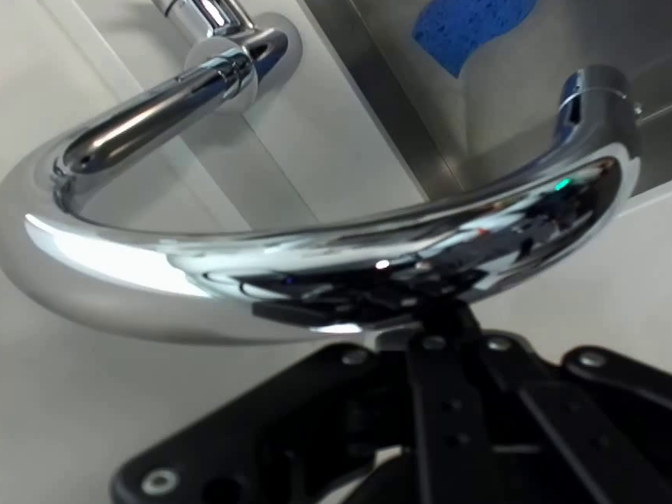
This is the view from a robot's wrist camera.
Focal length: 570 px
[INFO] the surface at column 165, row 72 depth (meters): 0.438
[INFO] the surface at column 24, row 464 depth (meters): 0.280
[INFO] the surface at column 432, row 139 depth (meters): 0.661
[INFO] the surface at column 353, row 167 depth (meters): 0.515
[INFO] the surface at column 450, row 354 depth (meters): 0.124
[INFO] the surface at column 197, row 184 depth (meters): 0.441
